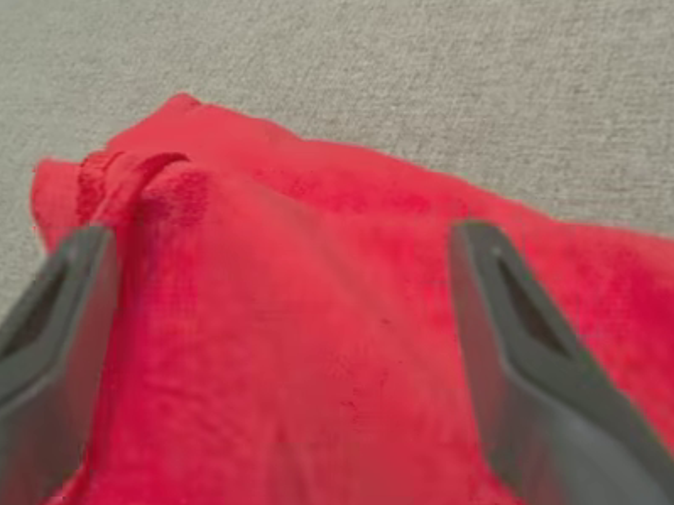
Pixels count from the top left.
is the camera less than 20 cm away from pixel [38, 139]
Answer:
no
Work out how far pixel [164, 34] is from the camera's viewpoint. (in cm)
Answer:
30.9 cm
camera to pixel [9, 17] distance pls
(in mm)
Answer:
396 mm
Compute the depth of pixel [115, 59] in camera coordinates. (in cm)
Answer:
31.3 cm
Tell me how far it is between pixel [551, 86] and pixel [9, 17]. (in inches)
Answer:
11.7 in
